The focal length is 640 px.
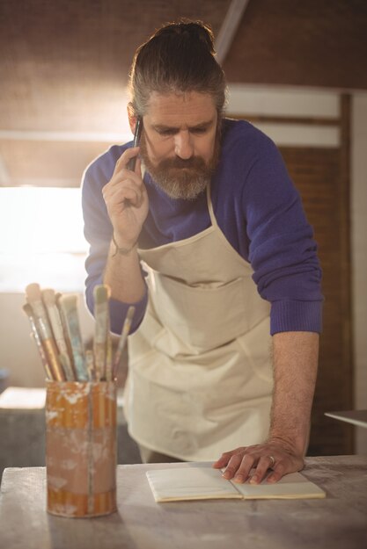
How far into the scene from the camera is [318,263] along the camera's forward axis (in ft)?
4.34

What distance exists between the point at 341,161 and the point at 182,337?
2.06m

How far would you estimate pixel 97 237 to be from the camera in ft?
5.36

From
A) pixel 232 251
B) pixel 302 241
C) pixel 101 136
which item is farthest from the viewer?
pixel 101 136

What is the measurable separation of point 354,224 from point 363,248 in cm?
14

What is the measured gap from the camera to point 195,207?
1523mm

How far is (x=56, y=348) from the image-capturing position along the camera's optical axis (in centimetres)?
81

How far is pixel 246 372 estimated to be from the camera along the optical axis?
1.66 m

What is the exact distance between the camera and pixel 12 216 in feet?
10.2

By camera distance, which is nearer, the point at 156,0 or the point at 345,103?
the point at 156,0

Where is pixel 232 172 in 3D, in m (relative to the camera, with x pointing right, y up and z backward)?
(0.11, 0.23, -1.44)

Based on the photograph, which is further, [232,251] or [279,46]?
[279,46]

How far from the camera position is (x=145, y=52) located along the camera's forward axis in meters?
1.42

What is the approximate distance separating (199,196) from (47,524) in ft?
3.00

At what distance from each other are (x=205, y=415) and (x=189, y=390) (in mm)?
76

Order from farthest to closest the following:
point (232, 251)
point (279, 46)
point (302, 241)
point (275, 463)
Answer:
point (279, 46) > point (232, 251) > point (302, 241) > point (275, 463)

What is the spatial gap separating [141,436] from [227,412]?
28 centimetres

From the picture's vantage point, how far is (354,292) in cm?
340

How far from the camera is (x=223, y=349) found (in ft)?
5.47

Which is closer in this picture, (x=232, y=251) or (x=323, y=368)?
(x=232, y=251)

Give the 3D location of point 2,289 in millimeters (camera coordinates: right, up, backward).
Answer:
(-934, -77, -3299)

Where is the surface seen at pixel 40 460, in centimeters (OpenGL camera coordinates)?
(-49, -64, -220)

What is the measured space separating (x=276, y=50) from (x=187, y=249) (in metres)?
0.87
